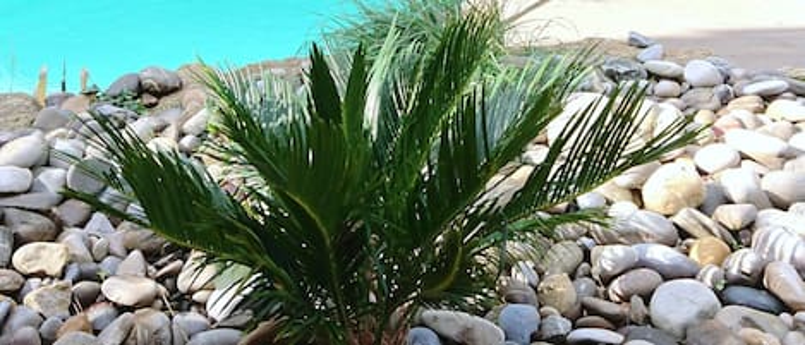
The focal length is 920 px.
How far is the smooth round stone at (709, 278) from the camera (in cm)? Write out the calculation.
Edges: (699, 270), (725, 287)
Physical size ≈ 7.8 cm
Size in pixels = sqrt((725 - 699)^2 + (287 - 270)^2) = 31 px
Depth = focal length * physical size / size in pixels = 920 * 7.8 / 31 = 231.5 cm
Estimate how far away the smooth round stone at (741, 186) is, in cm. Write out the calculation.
Edges: (719, 174), (772, 206)
Physical size ≈ 18.4 cm
Size in pixels = sqrt((772 - 719)^2 + (206 - 174)^2) = 62 px
Depth = focal length * physical size / size in pixels = 920 * 18.4 / 62 = 273.0 cm
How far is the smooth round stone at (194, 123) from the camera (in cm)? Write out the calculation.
Edges: (183, 132), (209, 110)
Physical size ≈ 12.0 cm
Size in pixels = sqrt((209 - 183)^2 + (132 - 110)^2) = 34 px
Depth = focal length * physical size / size in pixels = 920 * 12.0 / 34 = 324.7 cm
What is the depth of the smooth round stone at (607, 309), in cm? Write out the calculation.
Edges: (581, 303), (628, 317)
Physical size ≈ 12.1 cm
Size in pixels = sqrt((628 - 581)^2 + (317 - 303)^2) = 49 px
Depth = focal length * physical size / size in pixels = 920 * 12.1 / 49 = 227.2 cm
